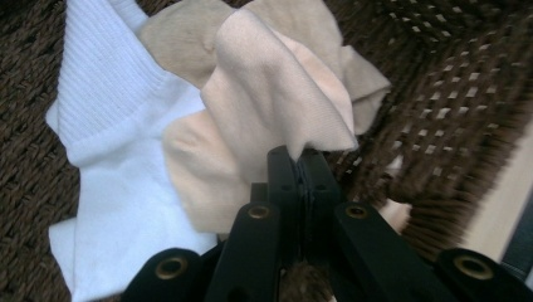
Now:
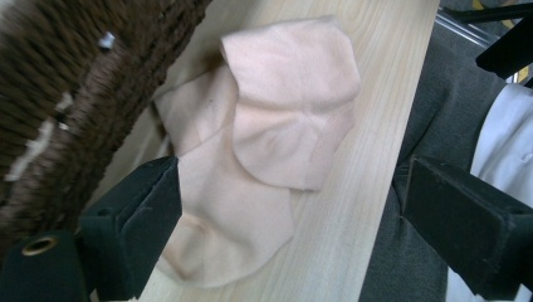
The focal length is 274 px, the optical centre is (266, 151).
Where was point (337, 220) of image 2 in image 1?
out of view
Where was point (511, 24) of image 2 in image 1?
out of view
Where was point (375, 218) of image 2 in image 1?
out of view
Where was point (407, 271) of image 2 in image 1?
out of view
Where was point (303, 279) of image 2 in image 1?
out of view
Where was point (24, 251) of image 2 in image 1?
on the gripper
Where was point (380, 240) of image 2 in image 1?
out of view
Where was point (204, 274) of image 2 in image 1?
out of view
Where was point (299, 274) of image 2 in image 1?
out of view
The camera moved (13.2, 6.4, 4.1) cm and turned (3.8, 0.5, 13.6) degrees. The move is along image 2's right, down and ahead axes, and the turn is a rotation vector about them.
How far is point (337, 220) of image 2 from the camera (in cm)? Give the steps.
In image 1: out of view, so can't triangulate
Depth by eye ≈ 18.6 cm
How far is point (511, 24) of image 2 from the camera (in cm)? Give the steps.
In image 1: out of view, so can't triangulate
Depth by eye ≈ 111.7 cm
